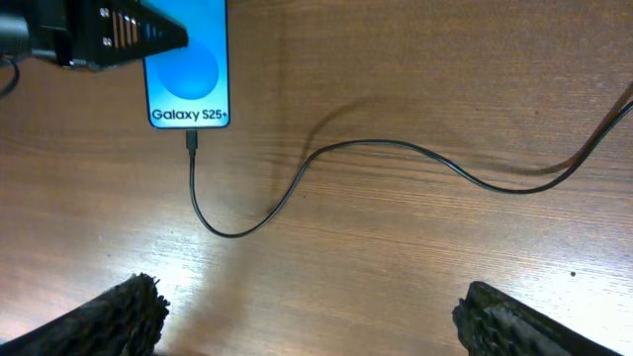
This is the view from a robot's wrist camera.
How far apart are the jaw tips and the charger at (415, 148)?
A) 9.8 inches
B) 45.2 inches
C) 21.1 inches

A

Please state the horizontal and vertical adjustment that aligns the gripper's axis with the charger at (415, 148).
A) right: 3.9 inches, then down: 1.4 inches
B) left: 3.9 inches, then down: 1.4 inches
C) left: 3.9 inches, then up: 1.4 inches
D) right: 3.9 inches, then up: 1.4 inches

A

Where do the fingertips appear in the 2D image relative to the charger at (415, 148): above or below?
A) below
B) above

A

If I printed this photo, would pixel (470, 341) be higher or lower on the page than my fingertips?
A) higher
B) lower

B

